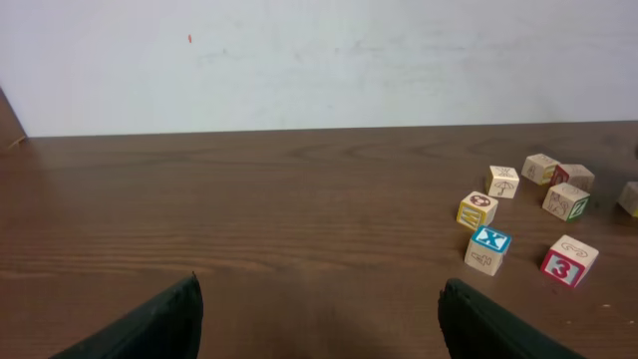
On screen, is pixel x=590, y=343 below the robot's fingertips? Yes
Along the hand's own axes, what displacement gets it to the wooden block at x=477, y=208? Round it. Right by 17 cm; down by 11 cm; forward by 23 cm
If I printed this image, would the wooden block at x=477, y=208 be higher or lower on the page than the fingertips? Higher
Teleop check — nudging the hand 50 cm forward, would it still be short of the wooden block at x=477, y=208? No
